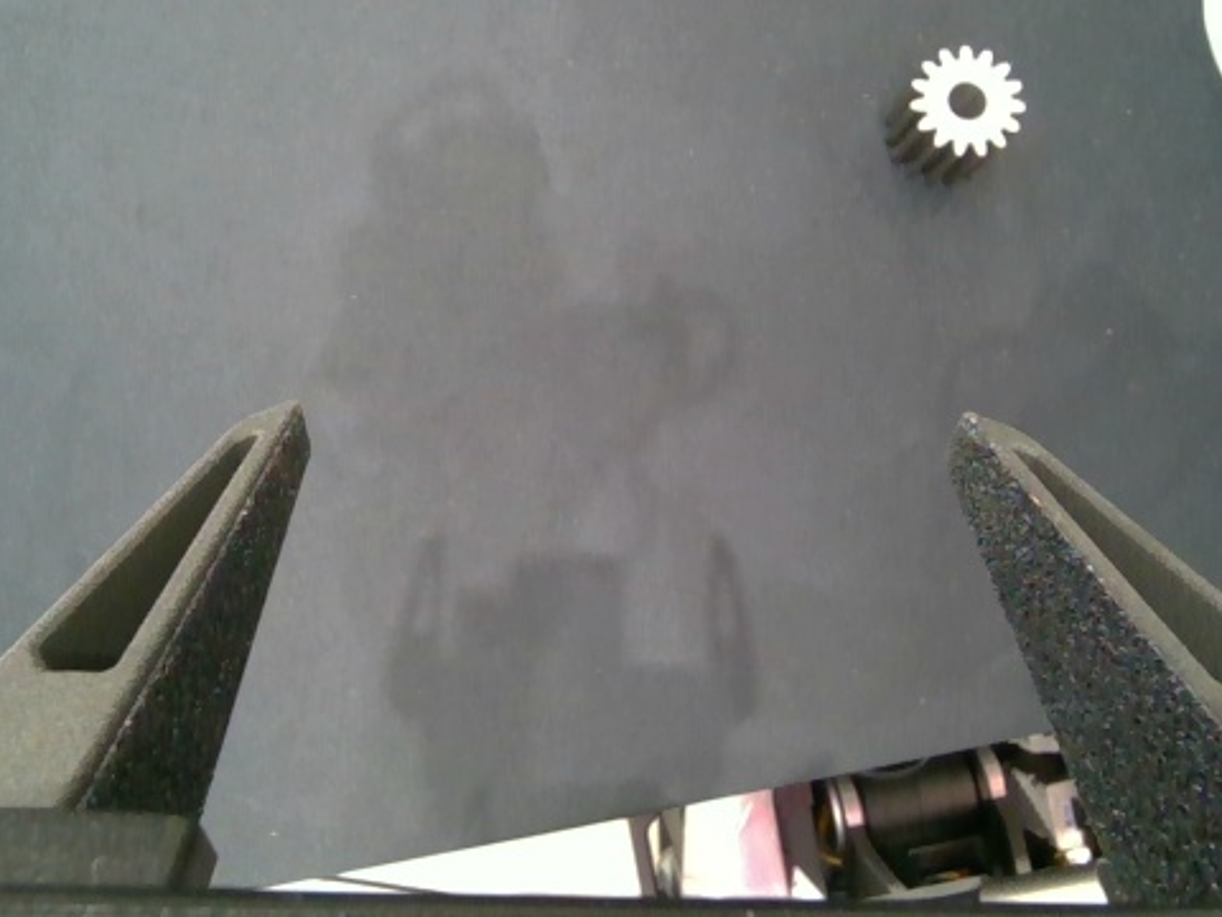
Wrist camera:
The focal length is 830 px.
Would you mind estimating how wide the gear seen at 953,118 is (cm)? Number only.
4.0
From where this photo was taken, how far away is the gear seen at 953,118 (cm)? Number only.
30.4
